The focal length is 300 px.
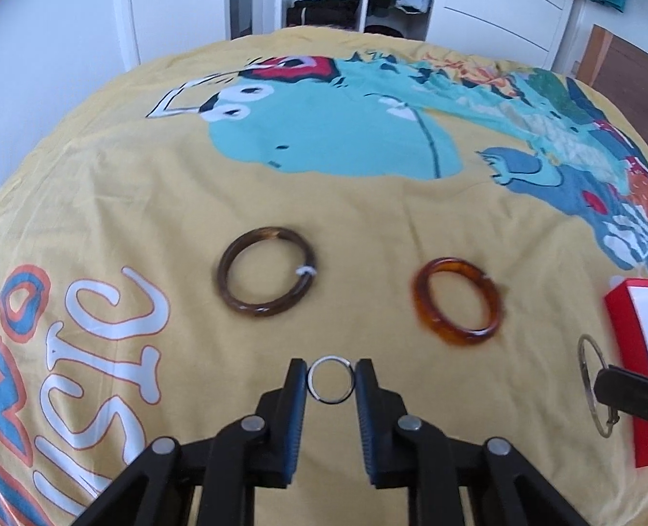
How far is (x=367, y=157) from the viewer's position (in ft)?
0.99

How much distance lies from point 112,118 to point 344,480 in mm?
611

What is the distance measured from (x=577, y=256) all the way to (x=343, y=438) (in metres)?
0.31

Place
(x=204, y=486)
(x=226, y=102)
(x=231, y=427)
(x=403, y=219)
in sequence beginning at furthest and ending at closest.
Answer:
(x=226, y=102) > (x=403, y=219) > (x=231, y=427) > (x=204, y=486)

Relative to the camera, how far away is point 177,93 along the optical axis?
0.43m

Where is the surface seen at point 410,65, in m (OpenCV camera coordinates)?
(0.200, -0.479, 0.571)

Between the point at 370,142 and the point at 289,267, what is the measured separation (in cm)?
19.8

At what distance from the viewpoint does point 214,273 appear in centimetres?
21.4

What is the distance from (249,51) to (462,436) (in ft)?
2.80

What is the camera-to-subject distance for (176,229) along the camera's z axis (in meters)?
0.23

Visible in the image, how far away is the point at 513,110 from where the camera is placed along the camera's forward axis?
476 millimetres

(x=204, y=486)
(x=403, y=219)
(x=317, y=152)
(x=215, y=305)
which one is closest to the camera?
(x=204, y=486)

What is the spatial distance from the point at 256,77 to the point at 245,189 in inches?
13.48

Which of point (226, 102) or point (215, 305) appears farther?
point (226, 102)

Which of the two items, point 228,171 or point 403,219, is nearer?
point 403,219

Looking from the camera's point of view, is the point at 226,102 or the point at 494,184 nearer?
the point at 494,184

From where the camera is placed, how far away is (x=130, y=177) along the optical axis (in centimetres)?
26.9

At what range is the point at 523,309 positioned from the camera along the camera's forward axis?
0.21 m

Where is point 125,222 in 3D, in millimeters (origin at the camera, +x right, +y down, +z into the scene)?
(-183, -42, 228)

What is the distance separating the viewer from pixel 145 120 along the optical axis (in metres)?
0.36

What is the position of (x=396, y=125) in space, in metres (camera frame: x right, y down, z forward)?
(0.095, -0.188, 0.362)

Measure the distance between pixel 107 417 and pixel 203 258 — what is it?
0.14 meters

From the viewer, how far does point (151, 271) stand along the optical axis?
0.20 m
